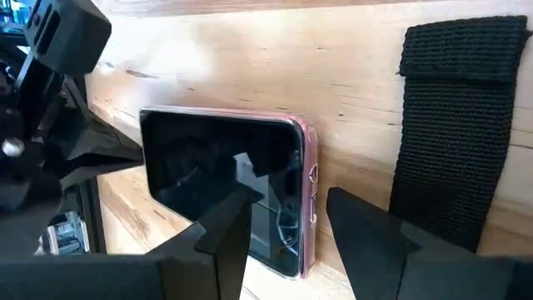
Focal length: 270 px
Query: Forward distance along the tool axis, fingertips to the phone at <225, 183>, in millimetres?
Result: 29 mm
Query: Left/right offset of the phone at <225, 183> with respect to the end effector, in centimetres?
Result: 3.3 cm left
